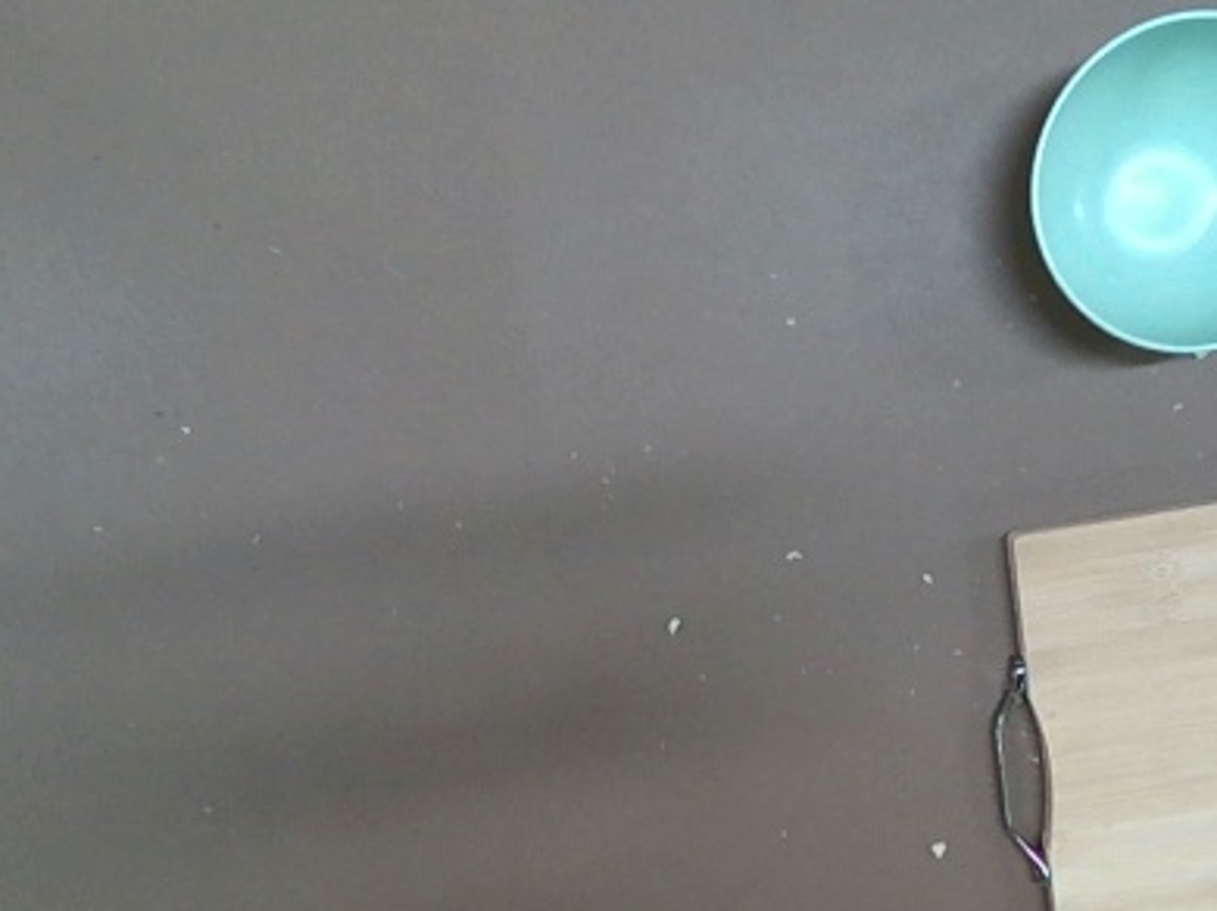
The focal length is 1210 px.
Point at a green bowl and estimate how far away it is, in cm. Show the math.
Position in the image: (1196, 160)
Edges: (1195, 10), (1195, 350)
Apparent size = 350 − 10 = 340 px
True size ≈ 13.5 cm
Depth = focal length × true size ÷ apparent size = 1210 × 13.5 ÷ 340 = 48.0 cm
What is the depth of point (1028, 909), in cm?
60.6
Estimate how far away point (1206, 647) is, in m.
0.57
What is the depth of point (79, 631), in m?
0.58
